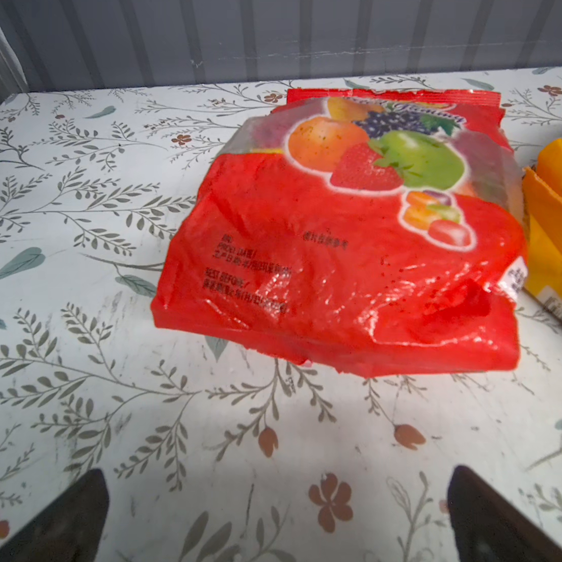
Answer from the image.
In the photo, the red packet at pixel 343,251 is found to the right of the gripper.
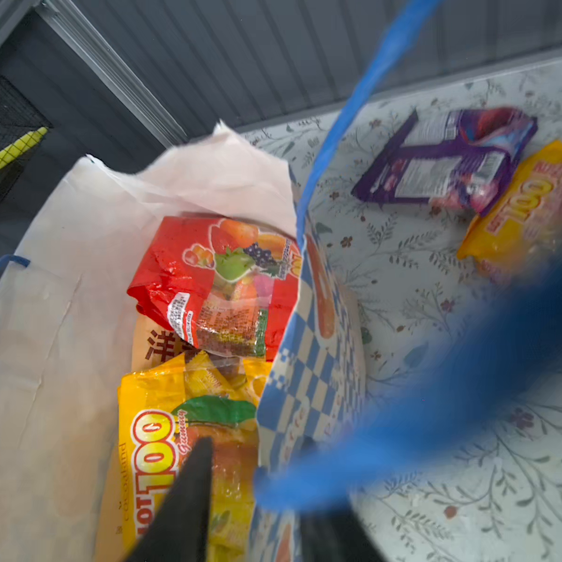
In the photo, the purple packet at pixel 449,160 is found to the right of the gripper.
